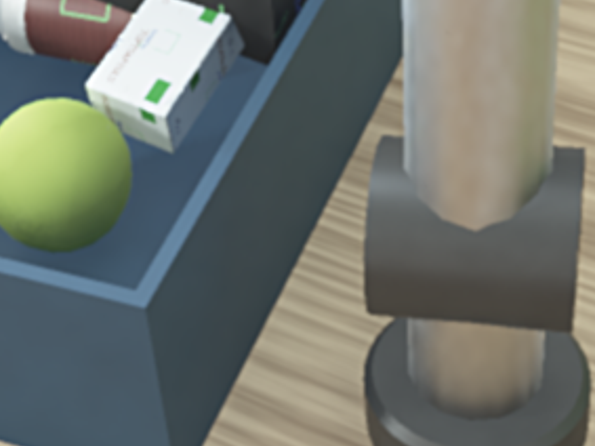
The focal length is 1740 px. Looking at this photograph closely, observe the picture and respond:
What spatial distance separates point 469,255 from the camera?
2.211 feet

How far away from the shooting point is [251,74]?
3.183 ft

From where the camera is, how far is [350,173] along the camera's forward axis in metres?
0.91

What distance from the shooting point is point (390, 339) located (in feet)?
2.56

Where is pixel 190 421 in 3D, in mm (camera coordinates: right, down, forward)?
(-47, 87, 765)

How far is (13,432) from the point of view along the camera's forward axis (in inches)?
30.96

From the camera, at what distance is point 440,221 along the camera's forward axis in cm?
67.4

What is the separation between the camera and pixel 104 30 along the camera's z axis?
939 mm

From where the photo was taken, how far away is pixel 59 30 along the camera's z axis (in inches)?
37.37

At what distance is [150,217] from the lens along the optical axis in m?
0.89
